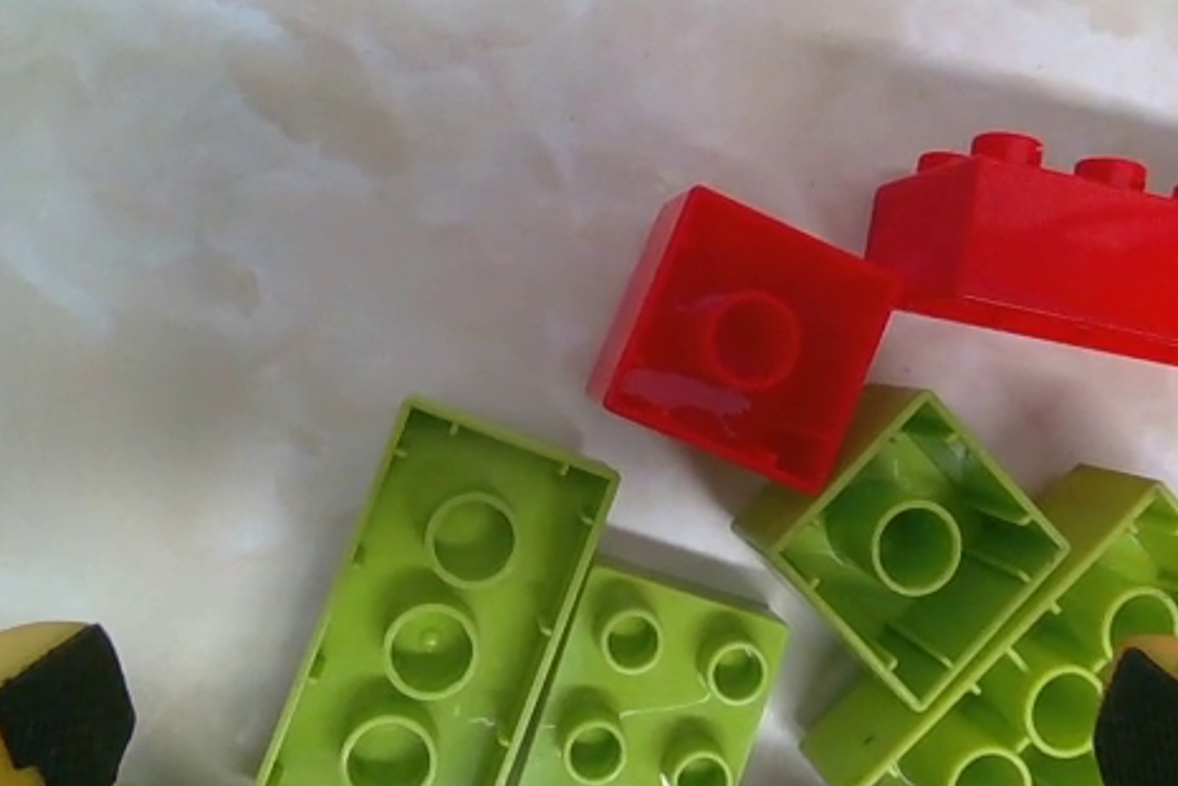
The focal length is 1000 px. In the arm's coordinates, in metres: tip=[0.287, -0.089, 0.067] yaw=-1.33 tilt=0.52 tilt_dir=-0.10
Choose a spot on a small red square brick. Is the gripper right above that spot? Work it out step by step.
Small red square brick: at (744, 342)
Where the gripper would land: (543, 570)
Error right in the picture ~ 0.025 m
Error up in the picture ~ 0.033 m
Picture right, in the arm's axes = (cos(yaw), sin(yaw)) = (cos(-1.33), sin(-1.33)) = (0.238, -0.971)
Picture up, in the arm's axes = (-sin(yaw), cos(yaw)) = (0.971, 0.238)
Move = error right * picture right + error up * picture up = 0.025 * (0.238, -0.971) + 0.033 * (0.971, 0.238) = (0.038, -0.016) m
New position = tip + move = (0.287, -0.089) + (0.038, -0.016) = (0.325, -0.105) m
Length of the move = sqrt(0.038**2 + (-0.016)**2) = 0.041 m
Lined up (within 0.02 m)? 0.041 >= 0.02, so no
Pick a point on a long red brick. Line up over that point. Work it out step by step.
Long red brick: at (1136, 271)
Where the gripper would land: (543, 570)
Error right in the picture ~ 0.074 m
Error up in the picture ~ 0.043 m
Picture right, in the arm's axes = (cos(yaw), sin(yaw)) = (cos(-1.33), sin(-1.33)) = (0.238, -0.971)
Picture up, in the arm's axes = (-sin(yaw), cos(yaw)) = (0.971, 0.238)
Move = error right * picture right + error up * picture up = 0.074 * (0.238, -0.971) + 0.043 * (0.971, 0.238) = (0.059, -0.062) m
New position = tip + move = (0.287, -0.089) + (0.059, -0.062) = (0.346, -0.151) m
Length of the move = sqrt(0.059**2 + (-0.062)**2) = 0.086 m
Lined up before the move (within 0.02 m)? 0.086 >= 0.02, so no
